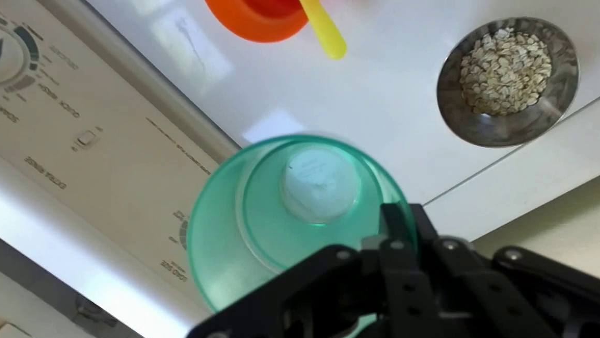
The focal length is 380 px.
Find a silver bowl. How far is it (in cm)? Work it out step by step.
Position in the image: (485, 130)
Opposite edges: (495, 21), (520, 143)
Size in pixels = √((520 - 495)² + (143 - 21)²) = 125 px
Actual size ≈ 11.8 cm
Distance = focal length × actual size / size in pixels = 380 × 11.8 / 125 = 35.9 cm
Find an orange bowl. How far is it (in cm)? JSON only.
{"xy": [263, 21], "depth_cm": 40.5}
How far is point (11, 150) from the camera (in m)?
0.366
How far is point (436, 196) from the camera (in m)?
0.496
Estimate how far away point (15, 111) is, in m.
0.375
